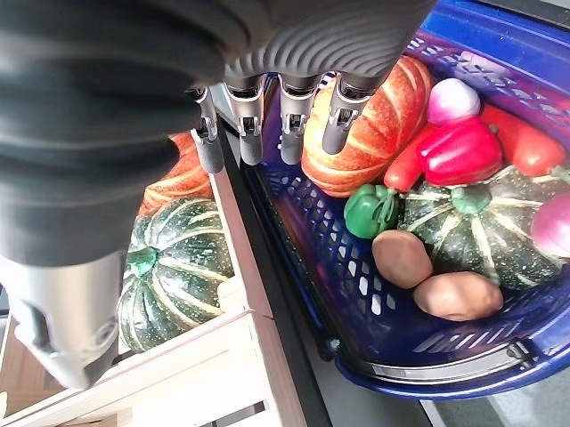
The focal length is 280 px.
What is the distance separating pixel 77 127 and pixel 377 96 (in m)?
0.41

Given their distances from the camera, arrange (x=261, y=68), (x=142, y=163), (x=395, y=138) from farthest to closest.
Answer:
(x=395, y=138)
(x=261, y=68)
(x=142, y=163)

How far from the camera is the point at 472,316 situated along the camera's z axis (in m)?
0.35

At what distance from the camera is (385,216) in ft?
1.45

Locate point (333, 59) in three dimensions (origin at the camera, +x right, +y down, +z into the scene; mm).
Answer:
(19, -50, 85)

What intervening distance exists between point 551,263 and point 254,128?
39.1 centimetres

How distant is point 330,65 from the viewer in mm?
88

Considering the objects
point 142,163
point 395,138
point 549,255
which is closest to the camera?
point 142,163

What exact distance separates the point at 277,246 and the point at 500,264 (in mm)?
291

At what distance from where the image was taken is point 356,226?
46.1 cm

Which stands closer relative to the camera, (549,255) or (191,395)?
(549,255)

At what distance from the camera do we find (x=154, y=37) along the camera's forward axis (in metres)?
0.05

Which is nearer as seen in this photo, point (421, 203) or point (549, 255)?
point (549, 255)

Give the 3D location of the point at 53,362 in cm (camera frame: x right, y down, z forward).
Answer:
(-5.7, 3.6, 7.5)

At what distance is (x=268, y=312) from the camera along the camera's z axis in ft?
0.99

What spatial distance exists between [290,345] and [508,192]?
341 millimetres

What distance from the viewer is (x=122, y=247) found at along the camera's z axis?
0.254 feet

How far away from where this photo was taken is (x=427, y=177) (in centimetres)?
39.4

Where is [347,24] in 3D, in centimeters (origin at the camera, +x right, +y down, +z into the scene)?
(1.9, -5.0, 7.1)

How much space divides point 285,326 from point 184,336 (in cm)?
10.5

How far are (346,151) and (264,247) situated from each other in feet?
0.61

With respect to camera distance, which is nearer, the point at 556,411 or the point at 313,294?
the point at 313,294

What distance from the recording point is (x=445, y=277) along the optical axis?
1.249 feet
